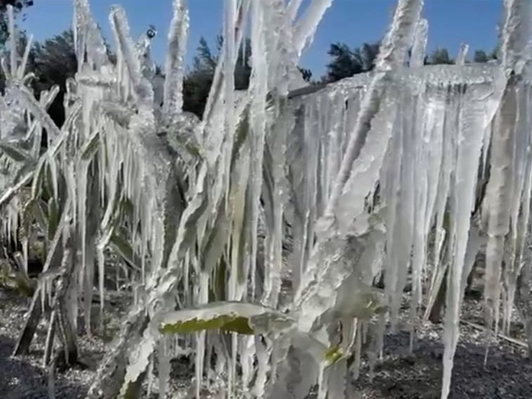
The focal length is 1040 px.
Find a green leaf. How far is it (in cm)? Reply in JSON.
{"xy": [226, 319], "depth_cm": 156.1}
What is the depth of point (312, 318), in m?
1.528
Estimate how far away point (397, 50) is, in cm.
153.4
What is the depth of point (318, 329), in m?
1.534
